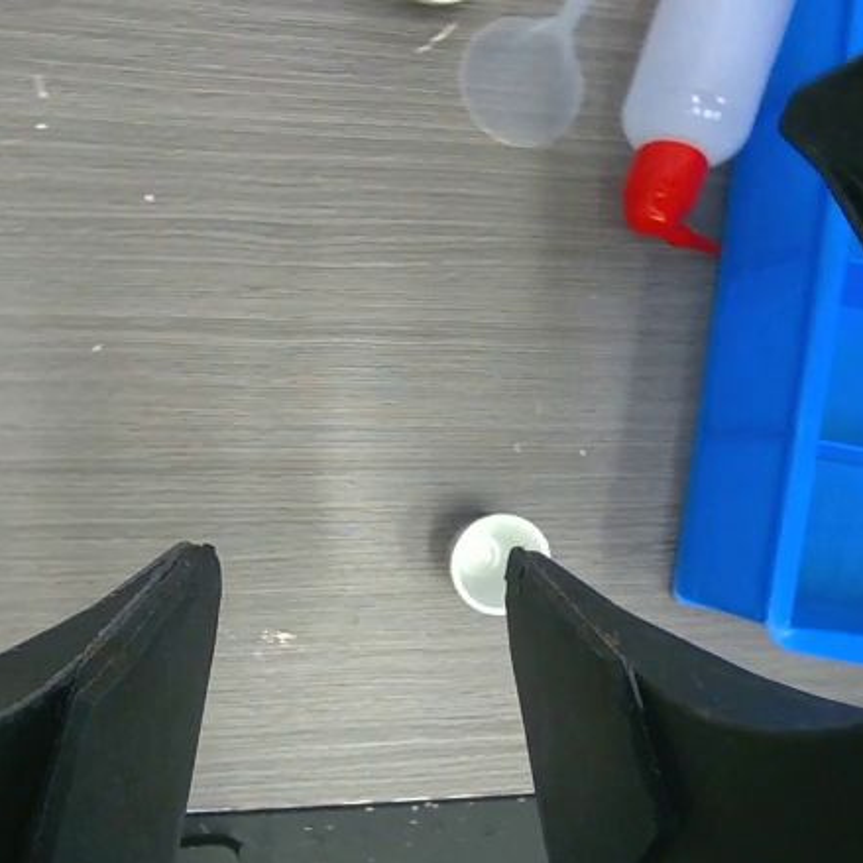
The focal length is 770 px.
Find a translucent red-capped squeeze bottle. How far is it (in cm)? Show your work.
Position in the image: (704, 63)
Endpoints: (630, 91), (750, 127)
Size in the image = sqrt((750 - 630)**2 + (127 - 91)**2) = 125 px
Real size ~ 5.7 cm
Distance = focal length * real size / size in the image = 770 * 5.7 / 125 = 35.1 cm
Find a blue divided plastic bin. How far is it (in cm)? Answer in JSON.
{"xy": [844, 525], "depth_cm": 40.9}
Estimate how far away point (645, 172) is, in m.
0.353
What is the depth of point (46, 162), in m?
0.345
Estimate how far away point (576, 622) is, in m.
0.105
